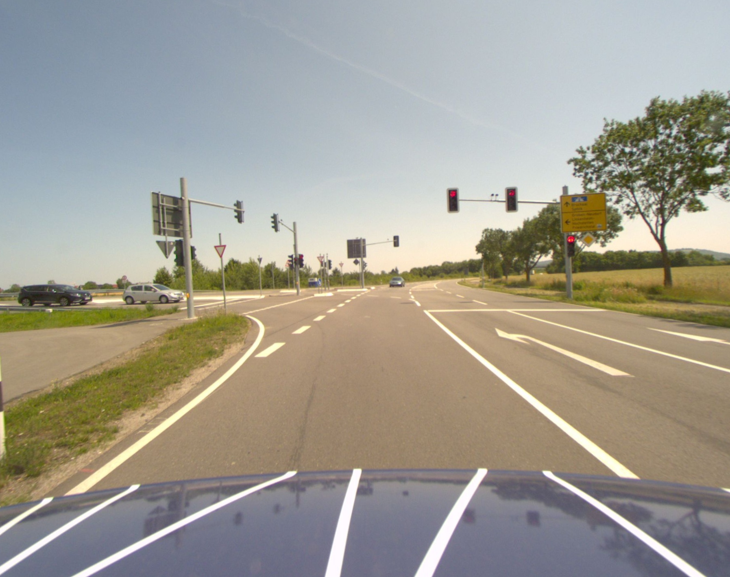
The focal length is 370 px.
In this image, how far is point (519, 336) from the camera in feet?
31.4

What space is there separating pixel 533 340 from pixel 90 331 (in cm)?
1616

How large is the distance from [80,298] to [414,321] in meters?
26.3

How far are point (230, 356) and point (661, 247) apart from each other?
28209 mm

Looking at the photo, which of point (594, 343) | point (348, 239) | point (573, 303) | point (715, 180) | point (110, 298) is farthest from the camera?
point (348, 239)

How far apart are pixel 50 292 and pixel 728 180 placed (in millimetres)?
43593

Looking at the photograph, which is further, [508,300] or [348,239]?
[348,239]

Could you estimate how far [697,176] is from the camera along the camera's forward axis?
78.9 feet

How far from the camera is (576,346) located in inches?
328

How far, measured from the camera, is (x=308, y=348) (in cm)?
880

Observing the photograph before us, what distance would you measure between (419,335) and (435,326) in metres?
1.68

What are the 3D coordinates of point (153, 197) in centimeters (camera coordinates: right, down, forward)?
(-859, -366, 1476)

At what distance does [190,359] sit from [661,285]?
3122cm

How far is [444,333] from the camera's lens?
413 inches

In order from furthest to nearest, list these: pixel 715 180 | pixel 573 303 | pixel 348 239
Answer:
pixel 348 239 > pixel 715 180 > pixel 573 303

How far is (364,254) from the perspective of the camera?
44.1 meters

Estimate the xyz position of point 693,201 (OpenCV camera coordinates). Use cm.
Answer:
(2235, -594, 2568)

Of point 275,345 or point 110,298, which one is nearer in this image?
point 275,345

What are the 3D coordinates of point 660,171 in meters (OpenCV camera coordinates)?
(18.91, -7.51, 24.05)

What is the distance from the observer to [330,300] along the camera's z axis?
24679mm

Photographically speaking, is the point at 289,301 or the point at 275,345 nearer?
the point at 275,345

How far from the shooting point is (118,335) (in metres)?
13.1

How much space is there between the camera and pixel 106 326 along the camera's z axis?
16146 millimetres
